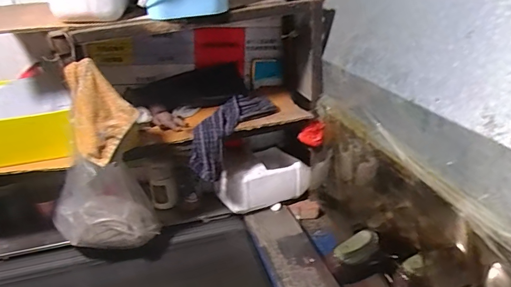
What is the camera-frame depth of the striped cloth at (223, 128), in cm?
105.7
